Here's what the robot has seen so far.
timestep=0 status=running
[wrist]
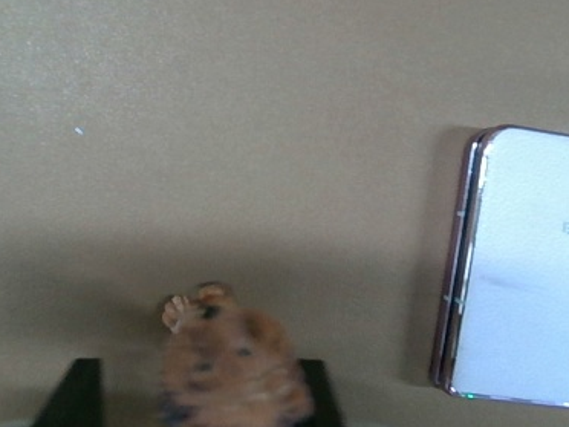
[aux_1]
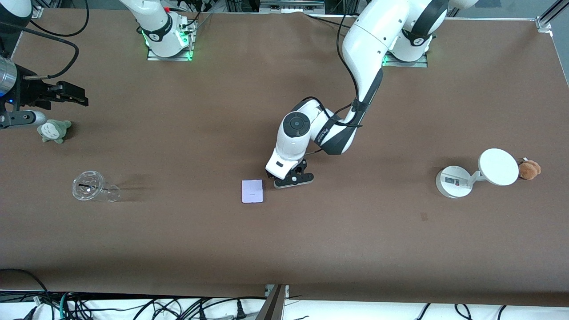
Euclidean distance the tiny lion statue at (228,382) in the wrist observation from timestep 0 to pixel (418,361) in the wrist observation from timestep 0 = 0.099 m
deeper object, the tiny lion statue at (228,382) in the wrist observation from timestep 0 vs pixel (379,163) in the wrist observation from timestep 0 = pixel (379,163) in the wrist observation from timestep 0
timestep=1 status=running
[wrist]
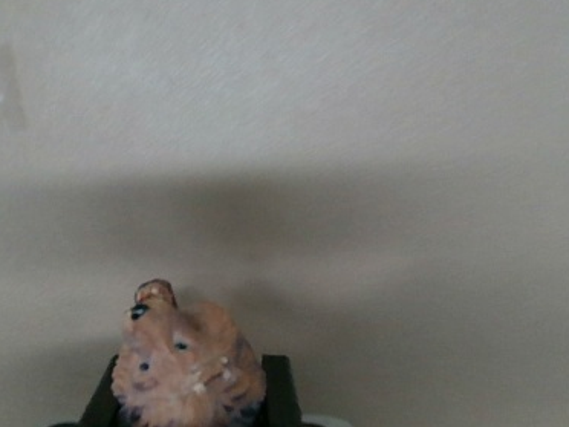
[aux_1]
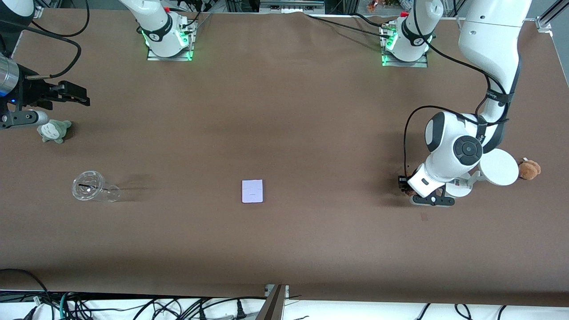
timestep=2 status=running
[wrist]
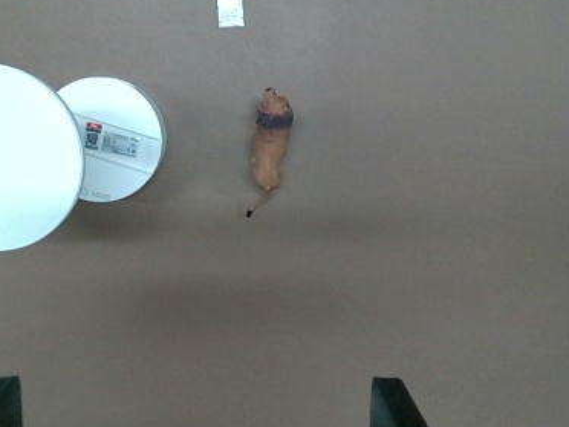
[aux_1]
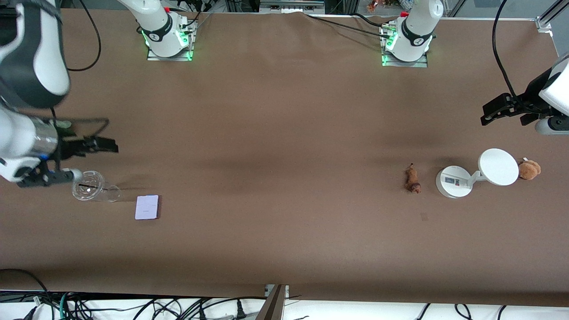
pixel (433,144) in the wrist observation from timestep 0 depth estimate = 0.195 m
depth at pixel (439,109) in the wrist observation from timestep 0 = 0.194 m
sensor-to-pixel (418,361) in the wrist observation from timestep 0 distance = 0.201 m
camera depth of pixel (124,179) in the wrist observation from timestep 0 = 0.176 m
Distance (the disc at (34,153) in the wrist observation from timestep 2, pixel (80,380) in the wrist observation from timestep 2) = 0.343 m
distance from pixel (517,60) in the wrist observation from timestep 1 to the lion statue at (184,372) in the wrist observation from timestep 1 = 0.157 m
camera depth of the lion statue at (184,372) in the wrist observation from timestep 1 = 0.122 m
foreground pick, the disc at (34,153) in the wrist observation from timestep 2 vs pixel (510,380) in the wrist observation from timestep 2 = the disc at (34,153) in the wrist observation from timestep 2
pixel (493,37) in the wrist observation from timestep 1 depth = 0.205 m
